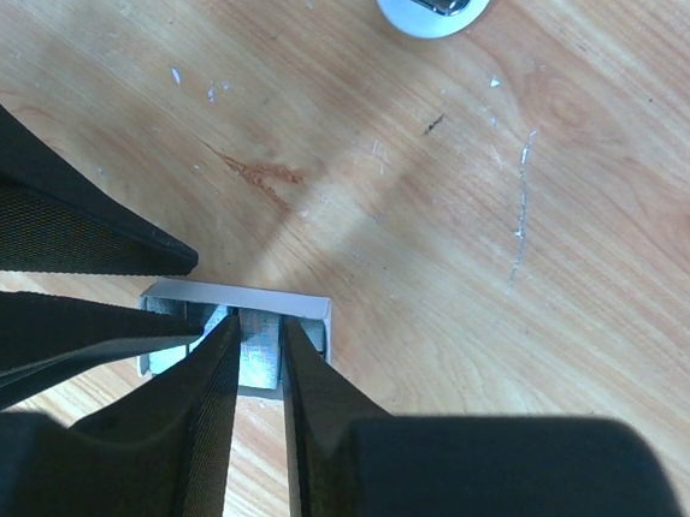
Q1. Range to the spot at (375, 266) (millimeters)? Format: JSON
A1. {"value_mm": 152}

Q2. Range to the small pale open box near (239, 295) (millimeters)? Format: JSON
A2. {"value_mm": 151}

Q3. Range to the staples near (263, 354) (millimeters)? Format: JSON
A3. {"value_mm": 151}

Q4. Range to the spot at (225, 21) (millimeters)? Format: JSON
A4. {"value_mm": 131}

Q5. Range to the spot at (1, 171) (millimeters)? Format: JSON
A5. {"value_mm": 85}

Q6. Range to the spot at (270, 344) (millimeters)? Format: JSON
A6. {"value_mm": 150}

